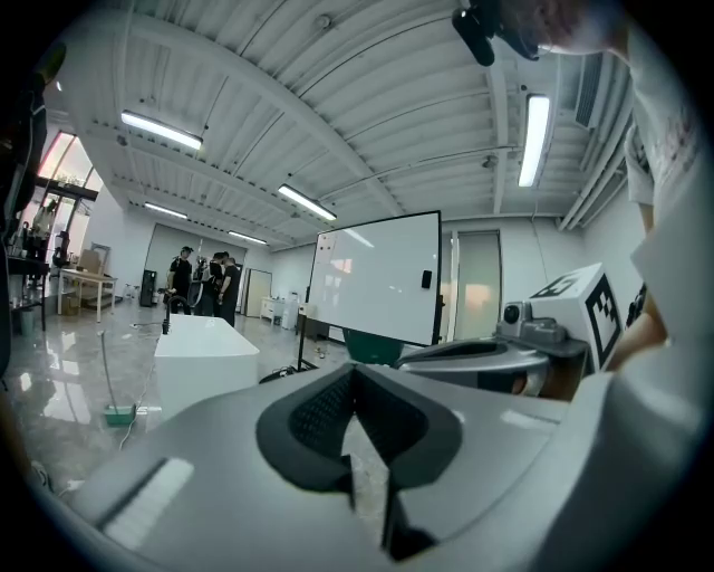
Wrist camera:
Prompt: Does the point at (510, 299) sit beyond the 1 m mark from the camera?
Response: yes

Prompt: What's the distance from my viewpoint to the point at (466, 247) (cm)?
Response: about 253.3 cm

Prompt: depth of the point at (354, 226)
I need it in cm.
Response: about 131.7 cm

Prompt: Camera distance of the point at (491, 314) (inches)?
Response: about 86.9 in

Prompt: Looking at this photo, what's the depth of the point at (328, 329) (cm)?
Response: about 390.9 cm

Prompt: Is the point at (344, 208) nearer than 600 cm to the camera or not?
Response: yes

